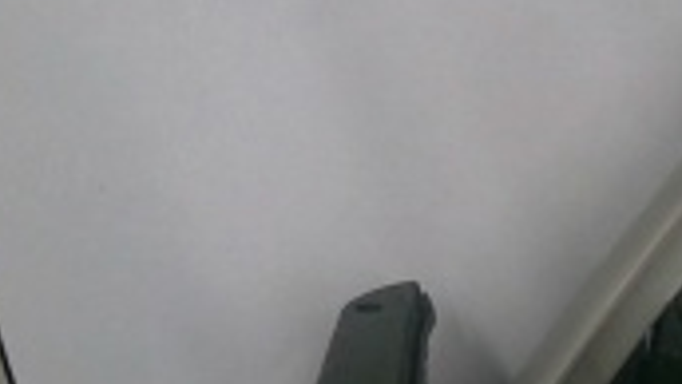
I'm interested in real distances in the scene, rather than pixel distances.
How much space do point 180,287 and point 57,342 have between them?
0.059 feet

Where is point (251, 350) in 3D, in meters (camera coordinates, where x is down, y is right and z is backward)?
(0.020, -0.011, -0.108)

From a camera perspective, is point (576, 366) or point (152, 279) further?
point (152, 279)

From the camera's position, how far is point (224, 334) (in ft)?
0.37

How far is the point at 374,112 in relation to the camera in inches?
4.48

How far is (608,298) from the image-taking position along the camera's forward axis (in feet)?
0.29

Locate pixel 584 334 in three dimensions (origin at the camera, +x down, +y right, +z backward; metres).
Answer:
(0.015, 0.026, -0.088)

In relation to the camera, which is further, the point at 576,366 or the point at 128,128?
the point at 128,128

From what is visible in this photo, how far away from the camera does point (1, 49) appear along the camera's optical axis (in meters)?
0.12

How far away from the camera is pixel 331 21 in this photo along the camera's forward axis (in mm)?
119

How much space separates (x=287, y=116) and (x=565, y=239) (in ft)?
0.13

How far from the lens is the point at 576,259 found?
0.10 meters

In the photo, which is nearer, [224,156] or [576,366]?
[576,366]

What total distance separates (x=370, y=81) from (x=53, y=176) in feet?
0.14

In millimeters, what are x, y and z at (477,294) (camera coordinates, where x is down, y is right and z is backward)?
(12, 16, -96)

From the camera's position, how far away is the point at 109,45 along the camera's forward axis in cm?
12.3

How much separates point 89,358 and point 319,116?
0.144 feet

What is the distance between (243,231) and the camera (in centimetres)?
11.5

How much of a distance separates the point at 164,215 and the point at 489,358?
48 millimetres

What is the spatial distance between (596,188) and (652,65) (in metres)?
0.02

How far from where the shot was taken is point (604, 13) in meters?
0.11
